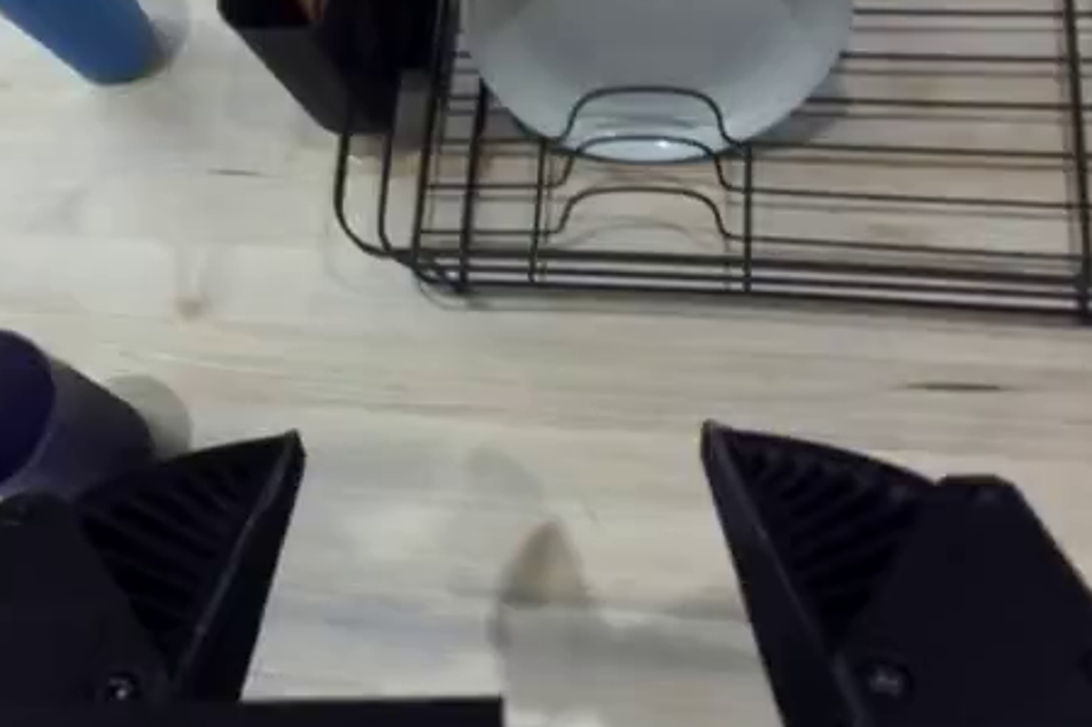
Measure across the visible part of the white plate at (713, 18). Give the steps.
Physical size ≈ 17.4 cm
Edges: (470, 52), (840, 52)
Size in the image = 840 - 470 = 370 px
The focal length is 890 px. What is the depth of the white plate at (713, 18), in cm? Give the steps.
Distance from the camera = focal length × physical size / size in the image = 890 × 17.4 / 370 = 41.9 cm
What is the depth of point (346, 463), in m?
0.47
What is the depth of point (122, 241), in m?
0.52
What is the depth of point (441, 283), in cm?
48.5
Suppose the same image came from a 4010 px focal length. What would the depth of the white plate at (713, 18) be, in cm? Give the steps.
Distance from the camera = focal length × physical size / size in the image = 4010 × 17.4 / 370 = 188.6 cm
